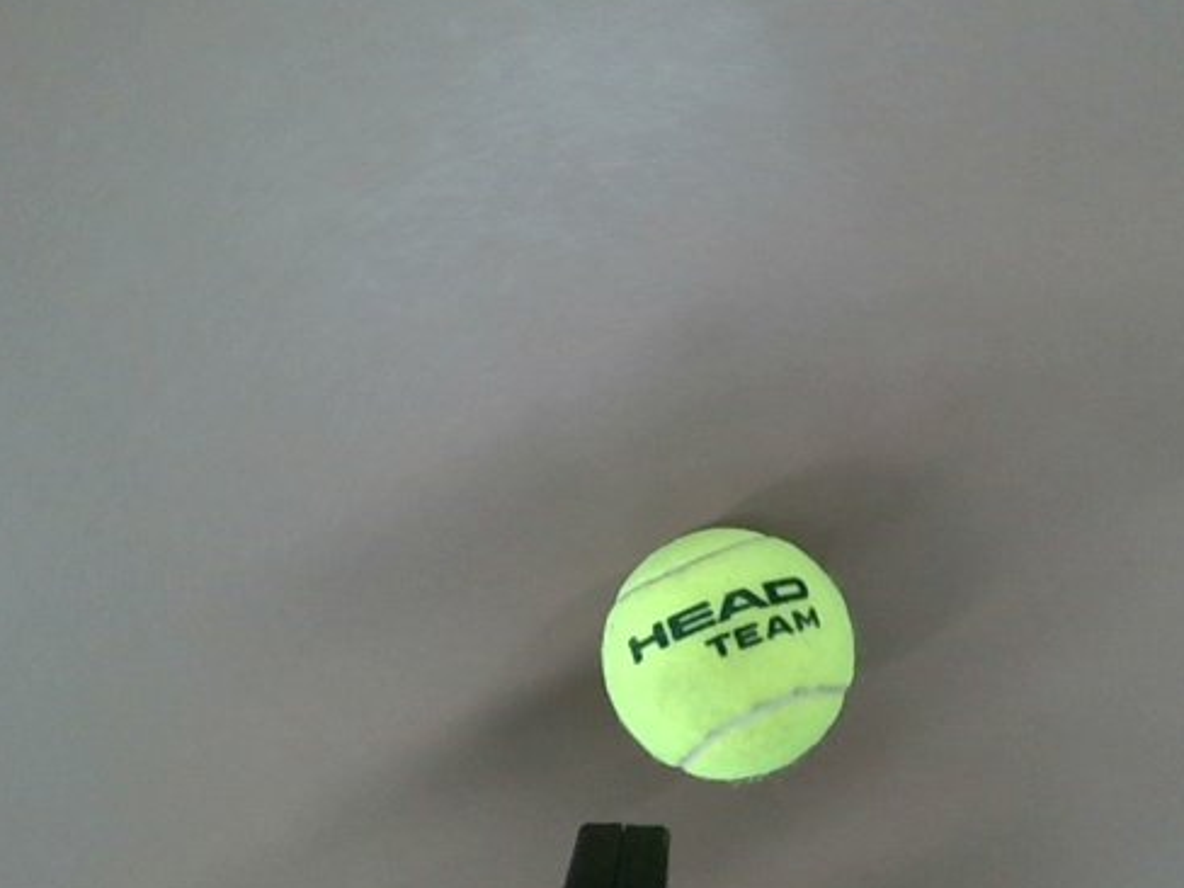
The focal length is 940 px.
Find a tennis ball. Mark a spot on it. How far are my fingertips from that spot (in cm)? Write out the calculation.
Where the fingertips would meet: pixel (620, 878), depth ≈ 16.4 cm
Tennis ball: pixel (729, 639), depth ≈ 22.3 cm
Ahead = object depth - fingertip depth = 22.3 - 16.4 = 5.9 cm
Right of the fingertips ≈ 2.2 cm
Down from the fingertips ≈ -3.5 cm
Straight-line distance = sqrt(ahead^2 + right^2 + down^2) = sqrt(5.9^2 + 2.2^2 + (-3.5)^2) = 7.2 cm
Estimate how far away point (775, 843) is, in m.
0.30
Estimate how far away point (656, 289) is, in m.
0.26
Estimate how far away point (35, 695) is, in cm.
26.8
